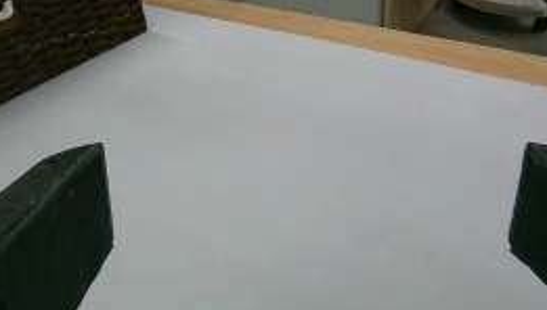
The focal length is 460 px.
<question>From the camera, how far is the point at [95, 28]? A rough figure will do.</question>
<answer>I'd say 50 cm.</answer>
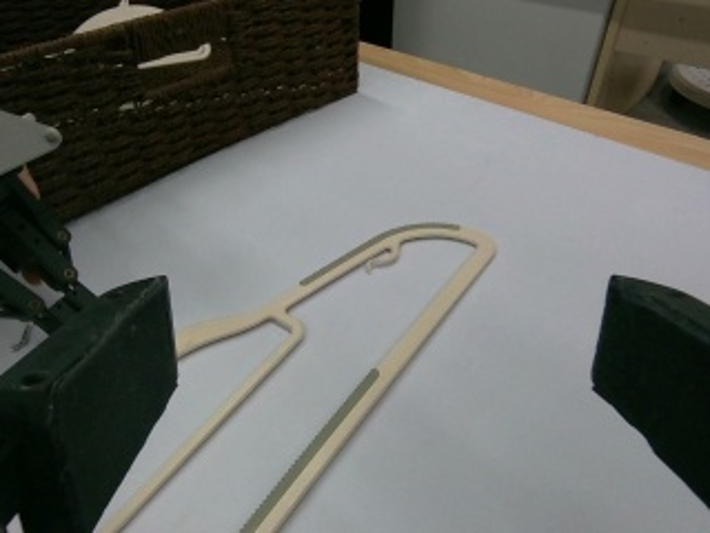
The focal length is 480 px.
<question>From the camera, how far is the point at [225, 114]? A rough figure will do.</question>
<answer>I'd say 41 cm.</answer>
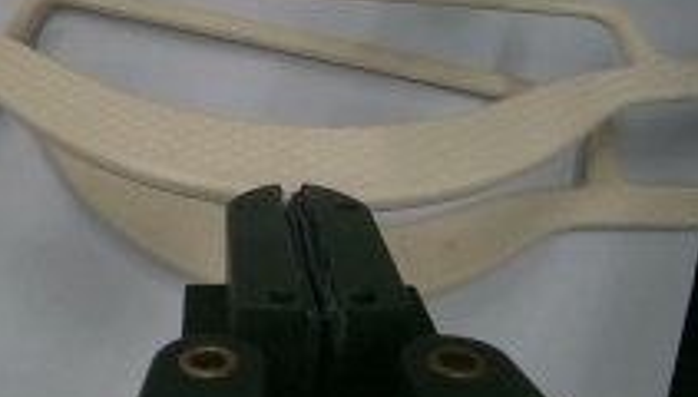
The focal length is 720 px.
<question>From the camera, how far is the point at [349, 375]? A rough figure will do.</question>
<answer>I'd say 7 cm.</answer>
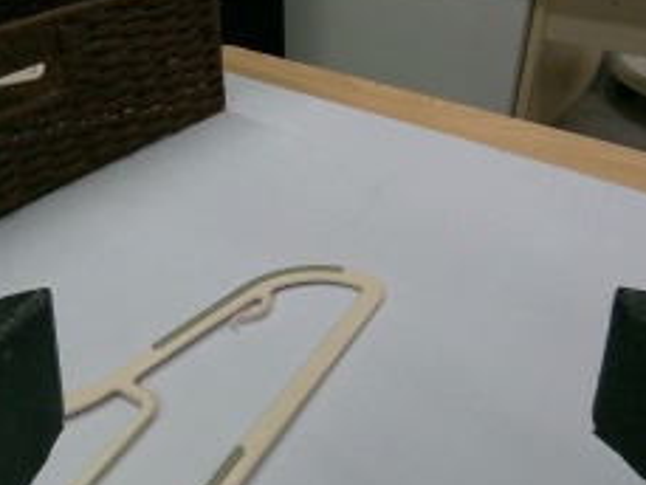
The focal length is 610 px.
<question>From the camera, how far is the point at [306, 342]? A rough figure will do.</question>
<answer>I'd say 32 cm.</answer>
